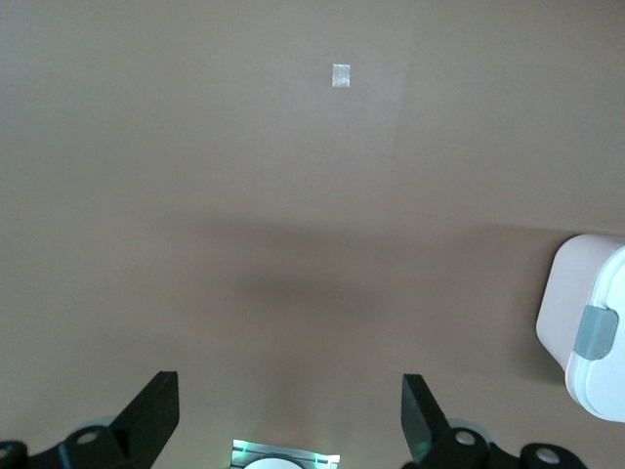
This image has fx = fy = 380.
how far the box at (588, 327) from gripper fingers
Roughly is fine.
About 0.44 m from the box at (588, 327).
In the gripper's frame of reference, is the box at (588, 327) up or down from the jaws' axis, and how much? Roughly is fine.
You'd move 0.07 m down.
